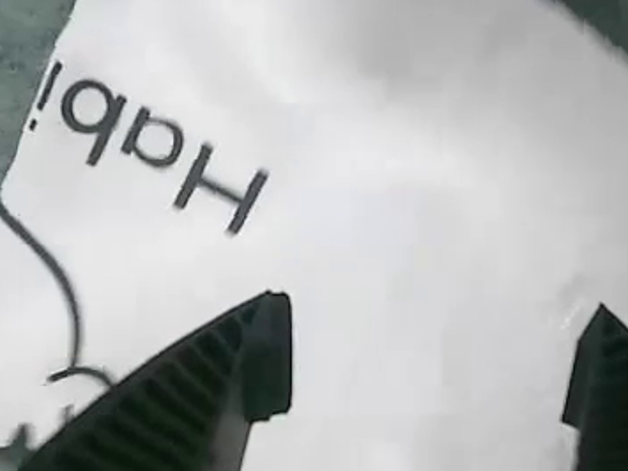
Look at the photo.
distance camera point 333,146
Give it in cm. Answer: Somewhere near 19.5 cm.
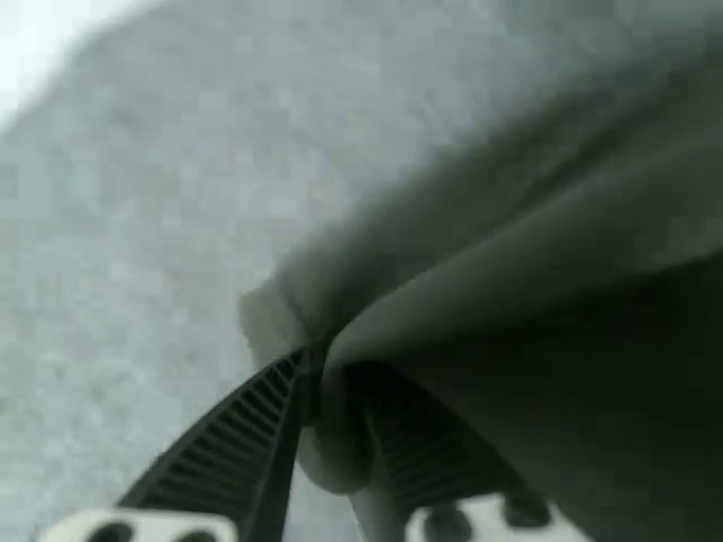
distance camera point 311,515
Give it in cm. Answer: Somewhere near 15.3 cm.
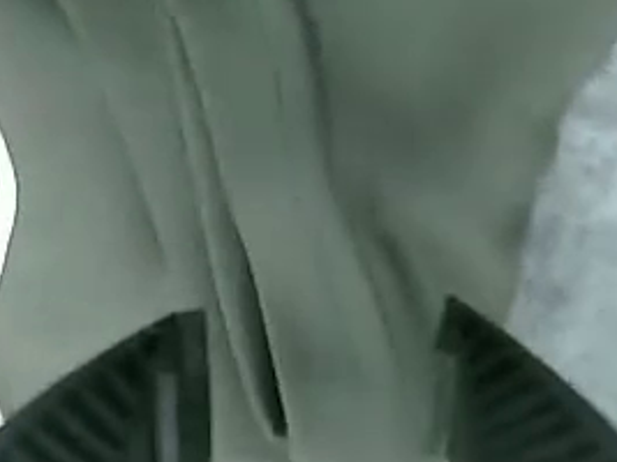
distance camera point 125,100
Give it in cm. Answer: Somewhere near 14.9 cm.
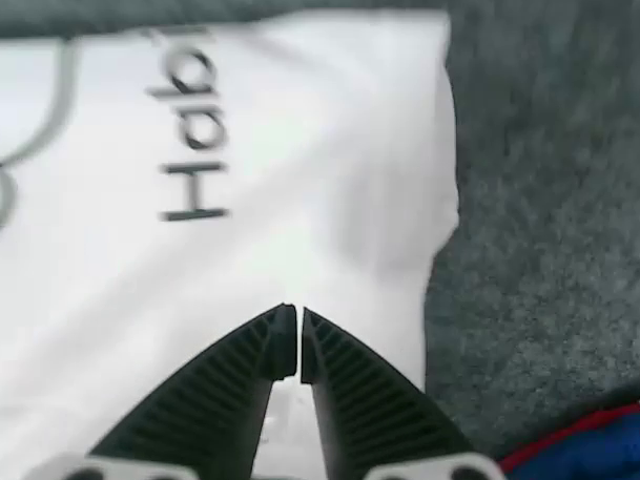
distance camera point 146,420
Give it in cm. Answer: Somewhere near 8.7 cm.
